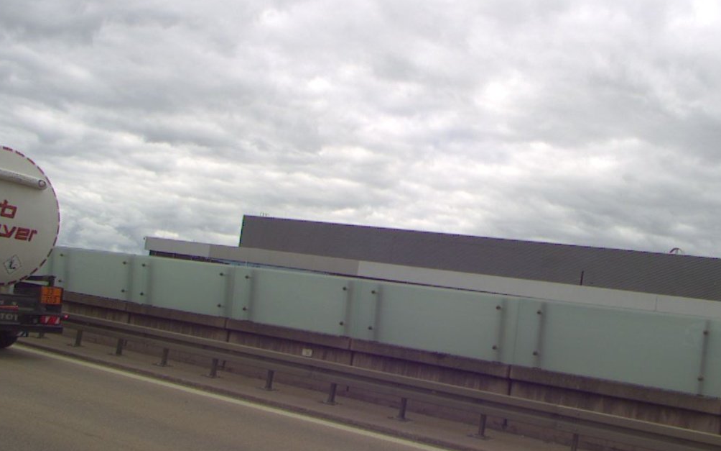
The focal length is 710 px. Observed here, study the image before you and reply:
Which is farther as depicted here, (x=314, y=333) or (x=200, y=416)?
(x=314, y=333)

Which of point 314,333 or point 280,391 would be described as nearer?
point 280,391

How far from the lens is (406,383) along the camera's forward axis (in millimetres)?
10045

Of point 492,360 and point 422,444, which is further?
point 492,360

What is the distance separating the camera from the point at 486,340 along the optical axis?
1092 centimetres

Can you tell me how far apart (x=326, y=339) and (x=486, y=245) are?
67.8 meters

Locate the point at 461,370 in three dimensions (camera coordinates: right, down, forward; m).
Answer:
(1.60, 2.20, 11.01)

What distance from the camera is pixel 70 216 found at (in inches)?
488

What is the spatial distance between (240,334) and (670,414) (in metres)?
7.99

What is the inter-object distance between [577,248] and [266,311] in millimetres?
65552

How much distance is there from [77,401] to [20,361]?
3798 mm

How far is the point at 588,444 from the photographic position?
972cm

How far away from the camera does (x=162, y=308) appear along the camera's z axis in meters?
15.1

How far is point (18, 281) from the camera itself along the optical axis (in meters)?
11.7

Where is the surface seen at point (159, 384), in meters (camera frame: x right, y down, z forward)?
(-3.24, 2.47, 11.43)

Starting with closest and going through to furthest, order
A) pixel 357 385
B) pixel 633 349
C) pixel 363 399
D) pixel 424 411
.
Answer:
1. pixel 633 349
2. pixel 357 385
3. pixel 424 411
4. pixel 363 399

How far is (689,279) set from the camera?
6872 cm

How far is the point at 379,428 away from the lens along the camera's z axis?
9.58m

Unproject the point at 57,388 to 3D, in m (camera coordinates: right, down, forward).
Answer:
(-4.08, 2.13, 9.57)

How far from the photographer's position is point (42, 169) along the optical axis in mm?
11991

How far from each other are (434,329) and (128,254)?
778 centimetres

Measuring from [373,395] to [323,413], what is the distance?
1908mm

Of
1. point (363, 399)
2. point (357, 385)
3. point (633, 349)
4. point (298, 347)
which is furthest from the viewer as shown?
point (298, 347)
